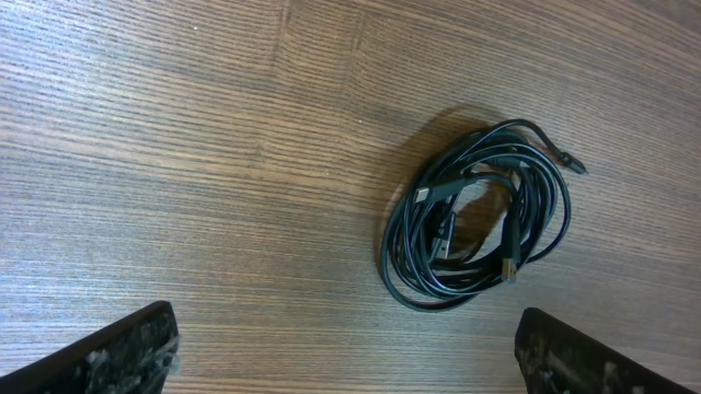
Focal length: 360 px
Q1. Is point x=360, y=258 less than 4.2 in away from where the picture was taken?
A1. no

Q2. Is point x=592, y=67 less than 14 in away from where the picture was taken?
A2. yes

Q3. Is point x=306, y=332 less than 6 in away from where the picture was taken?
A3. no

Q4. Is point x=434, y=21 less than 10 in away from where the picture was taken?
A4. yes

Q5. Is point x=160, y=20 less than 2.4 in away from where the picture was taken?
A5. no

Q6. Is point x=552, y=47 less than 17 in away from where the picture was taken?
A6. yes

